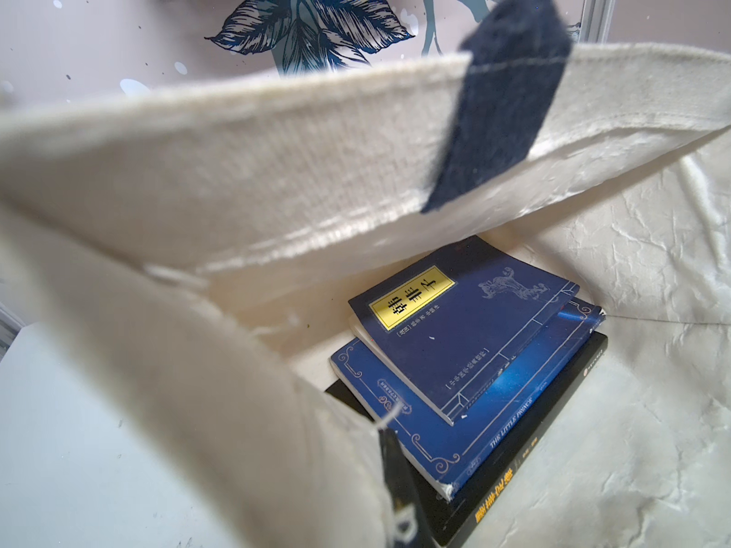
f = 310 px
Is the distance from the camera to pixel x=458, y=480 smaller than the distance from the camera to pixel x=478, y=382? (yes/no)
Answer:
Yes
